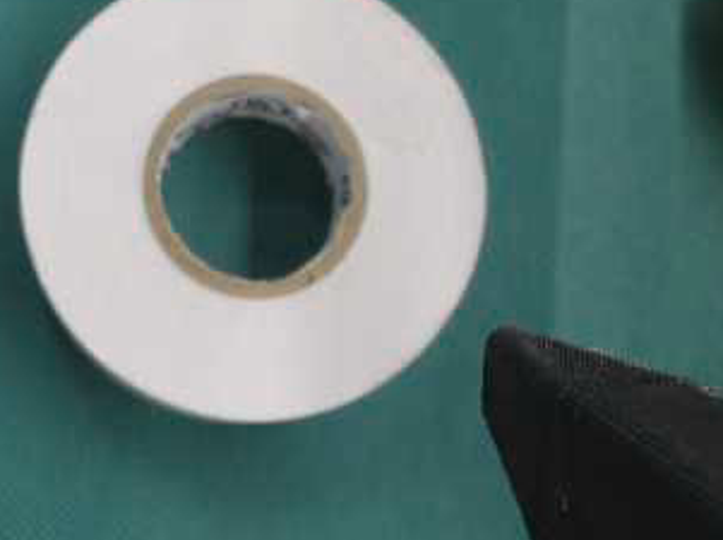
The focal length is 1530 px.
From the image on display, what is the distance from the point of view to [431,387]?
0.269 m

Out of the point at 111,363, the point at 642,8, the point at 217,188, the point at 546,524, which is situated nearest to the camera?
the point at 546,524

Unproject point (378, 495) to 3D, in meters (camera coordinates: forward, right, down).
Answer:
(0.264, 0.003, 0.039)

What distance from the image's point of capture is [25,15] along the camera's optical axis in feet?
0.860

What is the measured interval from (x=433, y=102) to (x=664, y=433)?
5.49 inches

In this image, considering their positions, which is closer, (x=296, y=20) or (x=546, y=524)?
(x=546, y=524)

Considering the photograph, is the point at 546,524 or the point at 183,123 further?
the point at 183,123

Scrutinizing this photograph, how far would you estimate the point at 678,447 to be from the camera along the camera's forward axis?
0.395 feet

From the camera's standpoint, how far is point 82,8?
264mm

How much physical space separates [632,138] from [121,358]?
10.4 cm

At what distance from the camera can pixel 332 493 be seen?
10.34 inches

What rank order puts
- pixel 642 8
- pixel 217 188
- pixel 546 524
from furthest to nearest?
1. pixel 642 8
2. pixel 217 188
3. pixel 546 524

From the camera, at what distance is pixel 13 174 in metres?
0.258

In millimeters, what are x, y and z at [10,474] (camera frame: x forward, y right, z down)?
(251, -59, 34)

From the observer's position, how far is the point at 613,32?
11.22 inches

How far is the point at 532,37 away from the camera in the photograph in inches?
11.09

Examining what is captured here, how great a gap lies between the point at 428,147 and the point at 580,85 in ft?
0.134

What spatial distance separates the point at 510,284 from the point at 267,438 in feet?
0.168

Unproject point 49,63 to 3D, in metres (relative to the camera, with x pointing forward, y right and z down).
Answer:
(0.262, -0.054, -0.036)

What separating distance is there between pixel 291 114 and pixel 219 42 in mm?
18

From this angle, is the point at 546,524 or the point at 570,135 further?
the point at 570,135

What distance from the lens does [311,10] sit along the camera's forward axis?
0.254m
